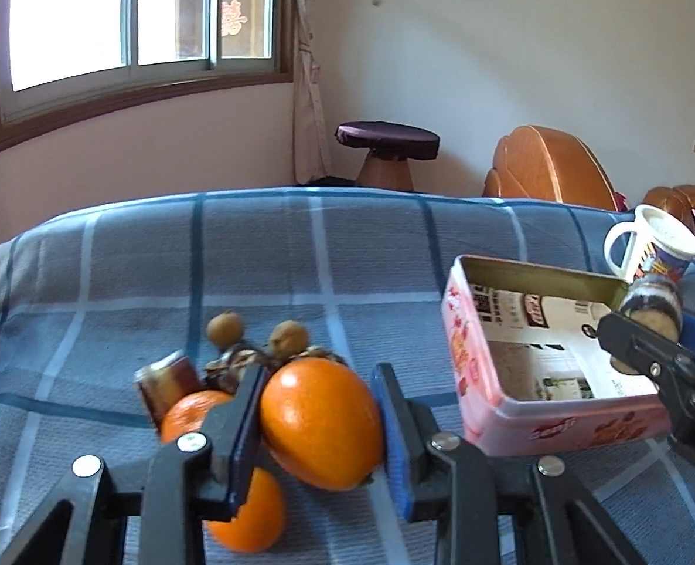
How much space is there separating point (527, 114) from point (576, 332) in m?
2.314

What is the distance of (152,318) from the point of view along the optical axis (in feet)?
0.796

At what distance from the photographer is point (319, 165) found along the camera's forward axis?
235.5cm

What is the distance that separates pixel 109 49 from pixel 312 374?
1.414m

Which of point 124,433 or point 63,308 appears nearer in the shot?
point 124,433

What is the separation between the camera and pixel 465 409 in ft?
0.655

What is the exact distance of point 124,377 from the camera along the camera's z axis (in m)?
0.199

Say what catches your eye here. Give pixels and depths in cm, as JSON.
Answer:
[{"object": "blue checked cloth", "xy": [271, 258], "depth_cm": 28.8}, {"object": "tin", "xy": [464, 352], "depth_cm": 21.9}, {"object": "stool", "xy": [387, 152], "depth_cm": 189.1}]

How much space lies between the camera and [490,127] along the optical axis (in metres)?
2.130

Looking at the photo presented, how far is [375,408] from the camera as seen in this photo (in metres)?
0.099

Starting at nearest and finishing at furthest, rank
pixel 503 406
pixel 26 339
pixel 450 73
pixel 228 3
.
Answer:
pixel 503 406 < pixel 26 339 < pixel 228 3 < pixel 450 73

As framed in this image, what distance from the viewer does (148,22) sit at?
0.974 m

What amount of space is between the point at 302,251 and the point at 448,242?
5.37 inches

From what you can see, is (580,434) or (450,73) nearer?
(580,434)

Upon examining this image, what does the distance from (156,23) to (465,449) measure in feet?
5.384

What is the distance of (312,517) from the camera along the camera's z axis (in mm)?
146

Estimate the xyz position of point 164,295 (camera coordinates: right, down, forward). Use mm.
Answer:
(-143, 10, 255)

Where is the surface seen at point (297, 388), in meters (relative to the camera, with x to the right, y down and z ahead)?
(-0.013, 0.029, 0.094)
